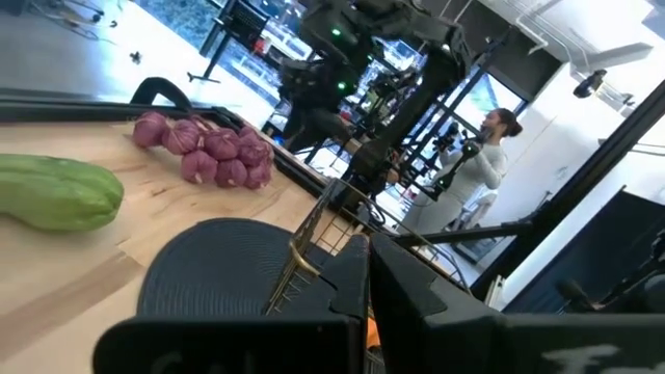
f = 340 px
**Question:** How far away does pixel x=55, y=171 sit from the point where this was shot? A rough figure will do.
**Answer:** 0.27 m

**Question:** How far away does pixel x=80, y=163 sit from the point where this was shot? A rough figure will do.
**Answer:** 0.29 m

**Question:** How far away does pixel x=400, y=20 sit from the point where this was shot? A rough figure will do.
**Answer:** 0.48 m

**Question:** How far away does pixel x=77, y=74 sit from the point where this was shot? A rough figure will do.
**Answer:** 2.62 m

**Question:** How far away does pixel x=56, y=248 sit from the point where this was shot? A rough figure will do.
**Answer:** 0.27 m

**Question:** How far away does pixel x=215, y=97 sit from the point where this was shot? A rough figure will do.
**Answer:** 4.11 m

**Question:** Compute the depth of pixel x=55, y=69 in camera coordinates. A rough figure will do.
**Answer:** 2.47 m

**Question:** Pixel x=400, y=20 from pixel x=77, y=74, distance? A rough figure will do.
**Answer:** 3.09 m

